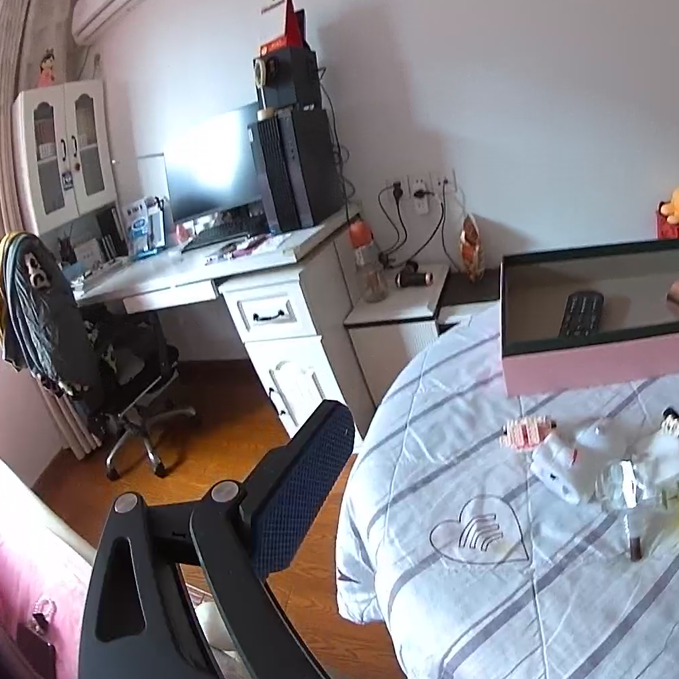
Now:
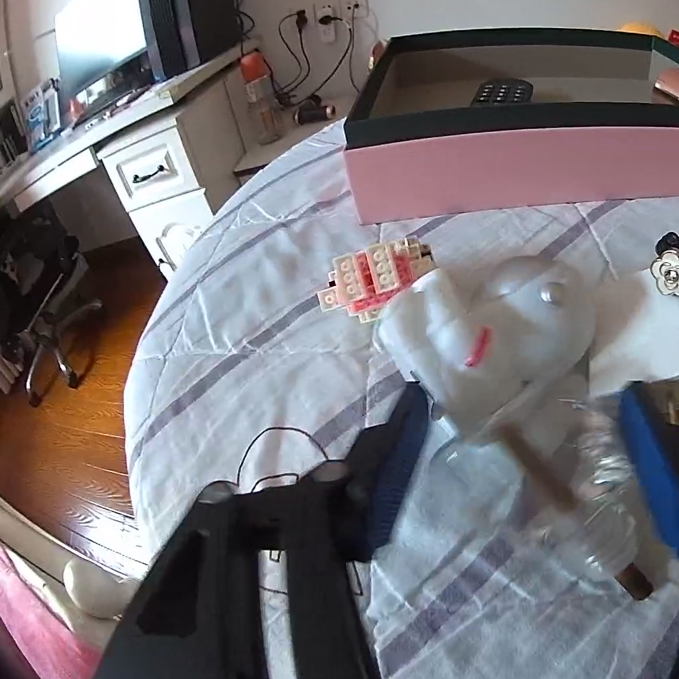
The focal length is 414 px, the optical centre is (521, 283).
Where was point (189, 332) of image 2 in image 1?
[410, 451]
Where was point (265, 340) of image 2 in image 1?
[465, 457]
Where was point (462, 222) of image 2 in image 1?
[567, 397]
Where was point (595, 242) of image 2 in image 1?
[640, 404]
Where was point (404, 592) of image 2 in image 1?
[548, 556]
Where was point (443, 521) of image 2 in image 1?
[567, 529]
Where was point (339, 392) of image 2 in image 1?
[513, 479]
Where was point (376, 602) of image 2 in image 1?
[535, 562]
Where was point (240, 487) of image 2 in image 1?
[461, 522]
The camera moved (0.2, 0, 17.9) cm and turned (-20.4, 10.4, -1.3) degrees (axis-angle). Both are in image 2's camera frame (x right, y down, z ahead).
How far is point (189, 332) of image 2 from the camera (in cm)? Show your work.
Match in image 1: (410, 451)
Lens distortion: too large to triangulate
Depth ≈ 14.9 cm
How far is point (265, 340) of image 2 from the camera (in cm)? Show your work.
Match in image 1: (465, 457)
Lens distortion: too large to triangulate
Depth ≈ 15.0 cm
